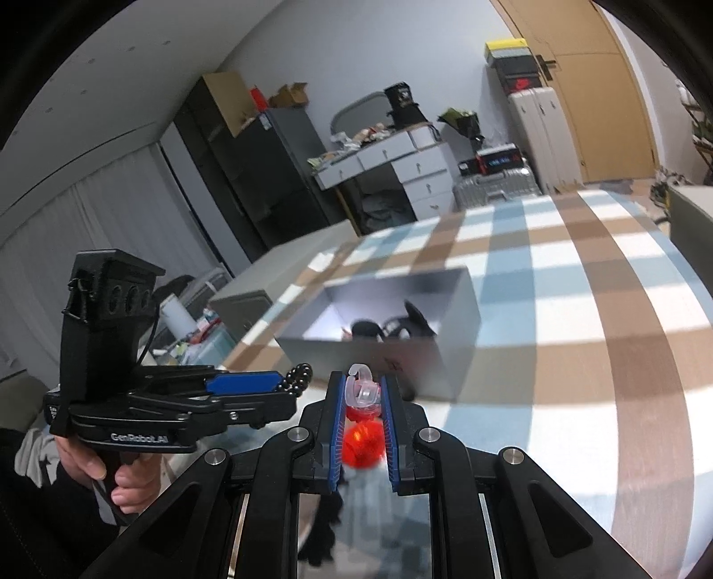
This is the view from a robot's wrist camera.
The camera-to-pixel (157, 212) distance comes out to two hundred fifty-two centimetres.
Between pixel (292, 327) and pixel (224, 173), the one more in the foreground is pixel (292, 327).
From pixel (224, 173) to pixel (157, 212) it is one hundred nineteen centimetres.
